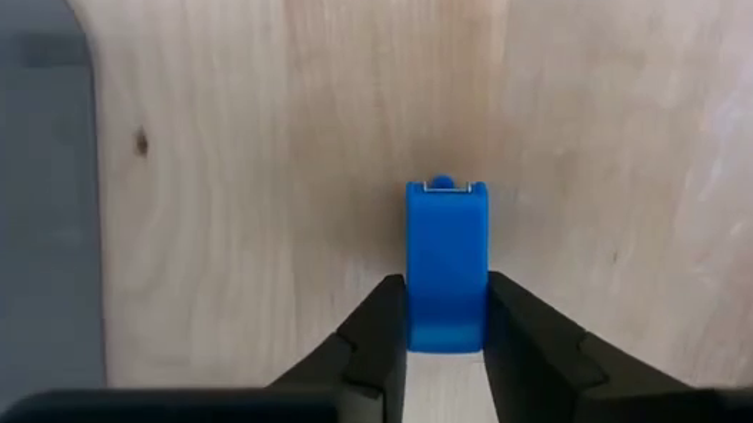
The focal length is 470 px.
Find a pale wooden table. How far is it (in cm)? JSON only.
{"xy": [307, 96], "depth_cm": 10.3}
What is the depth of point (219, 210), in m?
0.112
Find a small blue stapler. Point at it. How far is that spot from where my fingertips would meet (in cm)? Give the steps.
Where the fingertips would meet: at (440, 293), depth ≈ 10.9 cm
Small blue stapler: at (446, 263), depth ≈ 9.7 cm
Forward = object depth - fingertip depth = 9.7 - 10.9 = -1.2 cm
Right of the fingertips ≈ 0.0 cm
Down from the fingertips ≈ -0.8 cm
Straight-line distance = √(forward² + right² + down²) = √((-1.2)² + 0.0² + (-0.8)²) = 1.4 cm
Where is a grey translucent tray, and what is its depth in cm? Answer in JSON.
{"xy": [9, 197], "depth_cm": 11.0}
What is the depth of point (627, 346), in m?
0.128
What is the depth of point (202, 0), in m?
0.096
